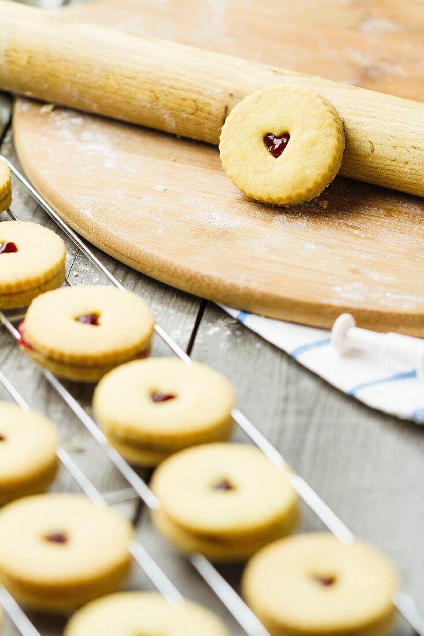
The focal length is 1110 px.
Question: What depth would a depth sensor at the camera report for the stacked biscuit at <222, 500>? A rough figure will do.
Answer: 447 millimetres.

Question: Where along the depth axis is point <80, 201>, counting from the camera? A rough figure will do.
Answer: 658 millimetres.

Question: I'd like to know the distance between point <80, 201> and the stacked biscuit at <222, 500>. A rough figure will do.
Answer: 268 millimetres.

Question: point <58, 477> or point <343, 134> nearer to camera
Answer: Point <58, 477>.

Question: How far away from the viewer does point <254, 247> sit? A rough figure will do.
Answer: 617 millimetres.

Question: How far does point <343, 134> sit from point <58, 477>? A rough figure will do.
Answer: 285 millimetres.

